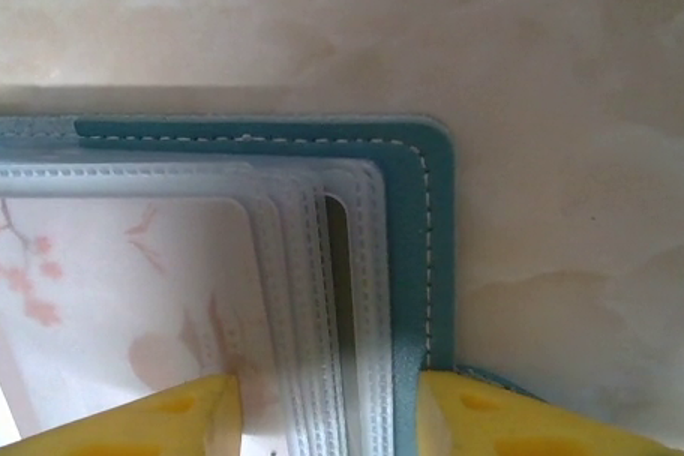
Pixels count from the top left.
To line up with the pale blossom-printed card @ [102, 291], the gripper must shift left.
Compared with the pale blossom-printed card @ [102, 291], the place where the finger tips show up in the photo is lower.
